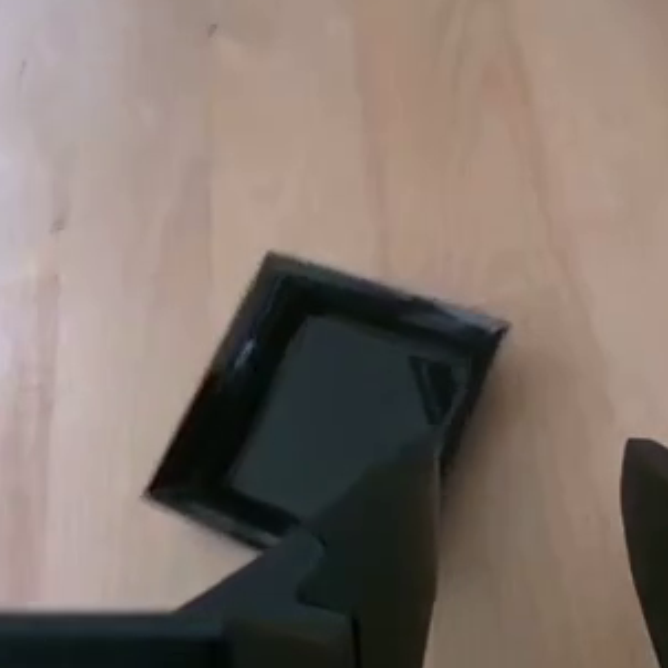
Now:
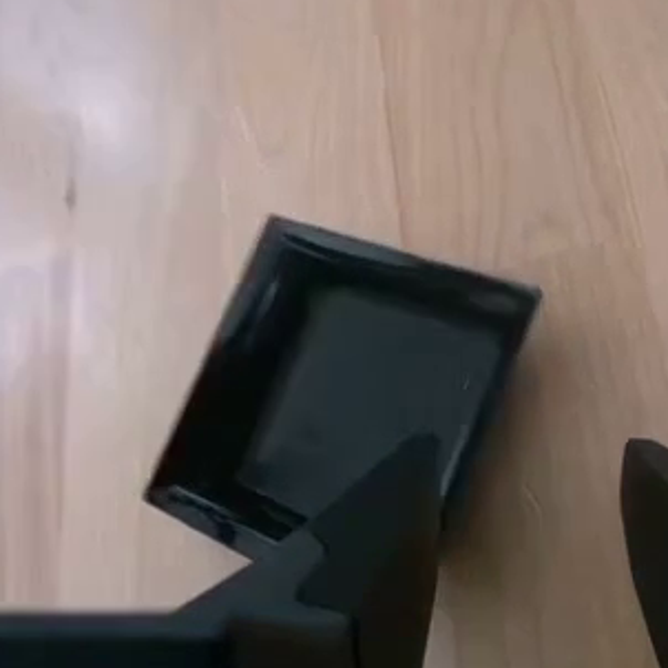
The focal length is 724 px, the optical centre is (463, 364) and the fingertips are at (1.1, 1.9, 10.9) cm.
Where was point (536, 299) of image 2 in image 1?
[503, 329]
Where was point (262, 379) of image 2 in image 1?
[256, 393]
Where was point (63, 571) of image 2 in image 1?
[47, 569]
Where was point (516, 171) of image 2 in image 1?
[483, 223]
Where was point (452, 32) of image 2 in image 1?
[428, 104]
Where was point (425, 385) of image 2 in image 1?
[405, 400]
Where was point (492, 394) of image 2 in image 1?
[467, 406]
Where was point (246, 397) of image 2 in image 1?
[243, 407]
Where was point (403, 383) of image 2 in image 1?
[385, 398]
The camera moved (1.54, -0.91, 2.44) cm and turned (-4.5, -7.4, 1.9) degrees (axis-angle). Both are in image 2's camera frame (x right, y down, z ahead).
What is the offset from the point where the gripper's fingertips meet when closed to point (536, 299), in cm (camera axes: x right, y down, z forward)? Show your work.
In image 1: (503, 329)
Lens distortion: small
With the camera's turn undone = (503, 329) rotated by (4.5, 7.4, -1.9) degrees = (596, 268)
Parallax in x = 596 − 536 = 60 px
Pixels from centre = 596 − 463 = 133 px
Depth = (focal length × move right − pixels from centre × move ahead) ÷ parallax = (724 × 1.54 − 133 × 2.44) ÷ 60 = (1114.96 − 324.52) ÷ 60 = 790.44 ÷ 60 = 13.2 cm
Right of the camera = (x − centre x) × depth ÷ focal length = (536 − 463) × 13.2 ÷ 724 = 1.3 cm
Down from the camera = (y − centre y) × depth ÷ focal length = (299 − 364) × 13.2 ÷ 724 = -1.2 cm
Offset = (right, down, depth) − fingertips = (1.3, -1.2, 13.2) − (1.1, 1.9, 10.9) = (0.2, -3.1, 2.3) cm
Between the fingers? no
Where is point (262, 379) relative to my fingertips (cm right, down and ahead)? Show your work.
In image 1: (256, 393)
Lens distortion: small
With the camera's turn undone = (256, 393) rotated by (4.5, 7.4, -1.9) degrees = (354, 341)
Parallax in x = 354 − 262 = 92 px
Pixels from centre = 354 − 463 = -109 px
Depth = (focal length × move right − pixels from centre × move ahead) ÷ parallax = (724 × 1.54 − (-109) × 2.44) ÷ 92 = (1114.96 − (-265.96)) ÷ 92 = 1380.92 ÷ 92 = 15.0 cm
Right of the camera = (x − centre x) × depth ÷ focal length = (262 − 463) × 15.0 ÷ 724 = -4.2 cm
Down from the camera = (y − centre y) × depth ÷ focal length = (379 − 364) × 15.0 ÷ 724 = 0.3 cm
Offset = (right, down, depth) − fingertips = (-4.2, 0.3, 15.0) − (1.1, 1.9, 10.9) = (-5.3, -1.6, 4.1) cm
Between the fingers? no
